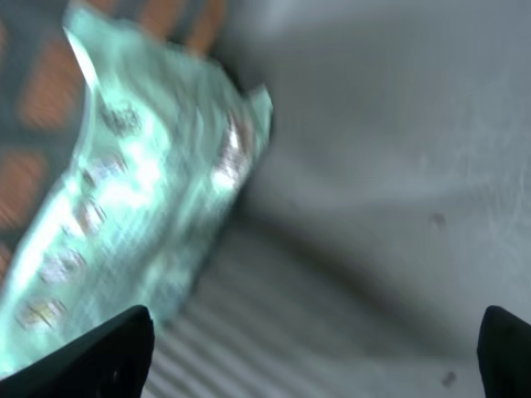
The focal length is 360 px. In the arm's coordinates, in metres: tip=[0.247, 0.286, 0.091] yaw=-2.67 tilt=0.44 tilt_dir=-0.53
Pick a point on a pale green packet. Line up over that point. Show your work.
Pale green packet: at (117, 241)
Spot straight below the gripper: (345, 261)
Offset right in the image ≈ -0.075 m
Offset up in the image ≈ 0.016 m
Image right, in the arm's axes = (cos(yaw), sin(yaw)) = (cos(-2.67), sin(-2.67)) = (-0.891, -0.454)
Image up, in the arm's axes = (-sin(yaw), cos(yaw)) = (0.454, -0.891)
Move = offset right · image right + offset up · image up = -0.075 · (-0.891, -0.454) + 0.016 · (0.454, -0.891) = (0.074, 0.020) m
Target = tip + move = (0.247, 0.286) + (0.074, 0.020) = (0.321, 0.306) m
Distance to move = √(0.074² + 0.020²) = 0.077 m
Lined up to begin with (within 0.02 m)? 0.077 ≥ 0.02, so no
